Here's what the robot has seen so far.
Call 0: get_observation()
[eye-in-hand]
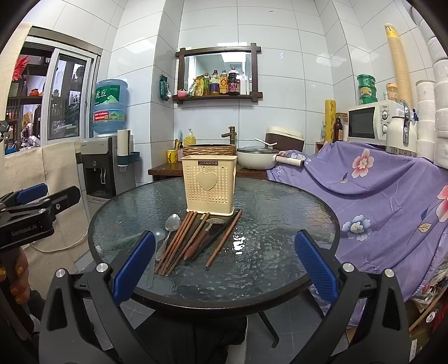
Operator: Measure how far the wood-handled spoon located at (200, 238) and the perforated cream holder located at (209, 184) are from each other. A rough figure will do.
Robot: around 159 mm
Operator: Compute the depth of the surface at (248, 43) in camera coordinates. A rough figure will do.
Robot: around 1206 mm
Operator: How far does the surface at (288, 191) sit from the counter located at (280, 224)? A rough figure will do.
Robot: around 302 mm
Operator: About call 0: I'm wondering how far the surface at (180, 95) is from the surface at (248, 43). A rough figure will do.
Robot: around 813 mm
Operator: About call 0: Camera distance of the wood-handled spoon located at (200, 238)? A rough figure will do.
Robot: around 332 mm
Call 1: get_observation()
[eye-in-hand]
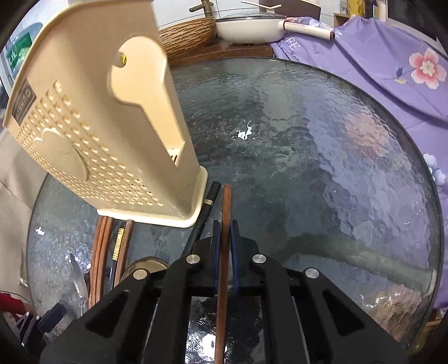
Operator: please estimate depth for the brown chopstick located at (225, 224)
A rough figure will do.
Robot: around 118 mm
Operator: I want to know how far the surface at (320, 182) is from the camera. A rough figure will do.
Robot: around 142 mm
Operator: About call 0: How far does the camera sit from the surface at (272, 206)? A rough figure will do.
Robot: around 529 mm
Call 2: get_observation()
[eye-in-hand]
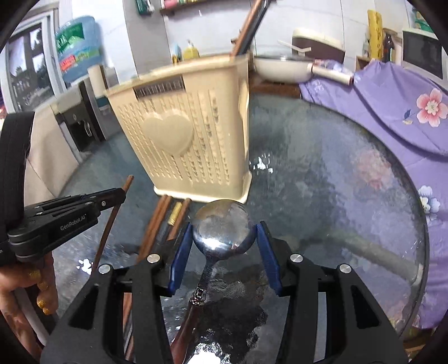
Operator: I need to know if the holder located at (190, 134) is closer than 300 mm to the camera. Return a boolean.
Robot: true
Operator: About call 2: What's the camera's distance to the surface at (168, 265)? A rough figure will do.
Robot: around 73 mm
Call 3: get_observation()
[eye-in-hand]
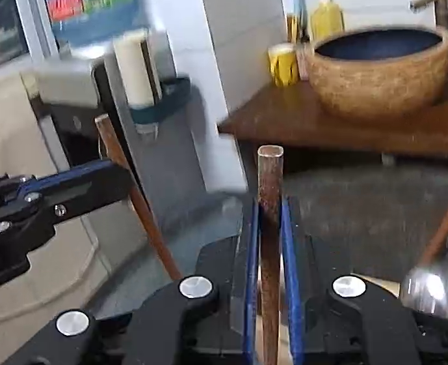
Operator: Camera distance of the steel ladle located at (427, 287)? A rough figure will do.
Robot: around 255 mm
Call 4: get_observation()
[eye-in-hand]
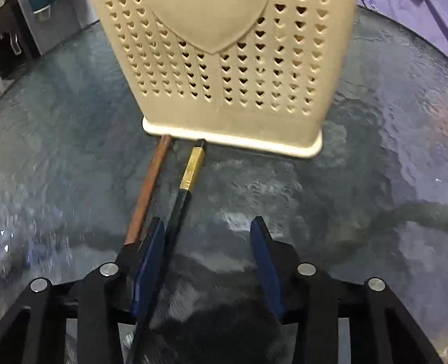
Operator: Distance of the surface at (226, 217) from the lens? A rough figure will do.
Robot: around 142 mm
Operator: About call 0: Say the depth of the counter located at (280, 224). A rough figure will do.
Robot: around 418 mm
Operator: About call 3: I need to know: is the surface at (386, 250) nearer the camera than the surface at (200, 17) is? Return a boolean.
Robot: true
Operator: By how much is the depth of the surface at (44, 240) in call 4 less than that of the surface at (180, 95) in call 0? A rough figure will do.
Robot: 1189 mm
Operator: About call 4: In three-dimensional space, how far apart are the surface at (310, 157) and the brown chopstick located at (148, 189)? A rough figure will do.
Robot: around 107 mm
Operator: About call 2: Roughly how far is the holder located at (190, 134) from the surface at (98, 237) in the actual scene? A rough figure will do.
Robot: around 199 mm
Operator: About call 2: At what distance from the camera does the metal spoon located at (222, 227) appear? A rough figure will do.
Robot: around 114 mm
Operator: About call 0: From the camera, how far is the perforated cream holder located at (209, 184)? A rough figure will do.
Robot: around 450 mm
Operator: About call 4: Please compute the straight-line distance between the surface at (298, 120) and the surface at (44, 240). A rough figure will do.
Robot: around 187 mm
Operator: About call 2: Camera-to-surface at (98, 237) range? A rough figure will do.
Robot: around 191 mm
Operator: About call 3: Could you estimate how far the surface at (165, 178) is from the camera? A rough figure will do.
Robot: around 1198 mm
